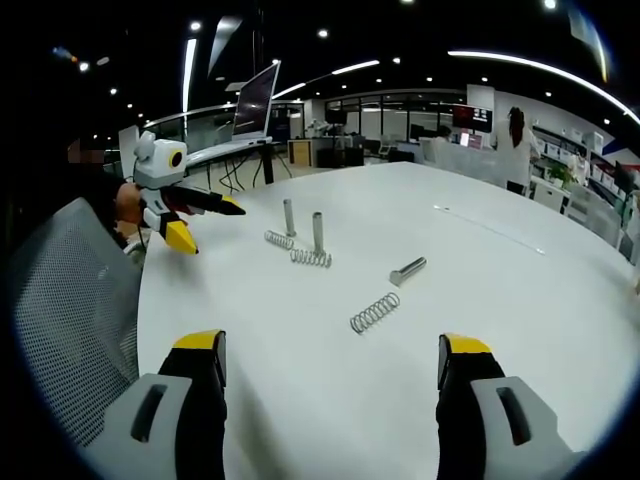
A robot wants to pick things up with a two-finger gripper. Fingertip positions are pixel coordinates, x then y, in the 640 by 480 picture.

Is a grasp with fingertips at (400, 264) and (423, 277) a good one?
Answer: Yes

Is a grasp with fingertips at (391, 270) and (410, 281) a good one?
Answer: Yes

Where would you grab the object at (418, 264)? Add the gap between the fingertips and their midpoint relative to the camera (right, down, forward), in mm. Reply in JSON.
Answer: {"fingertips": [[400, 265], [420, 277]], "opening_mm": 32, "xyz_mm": [100, 33, 242]}

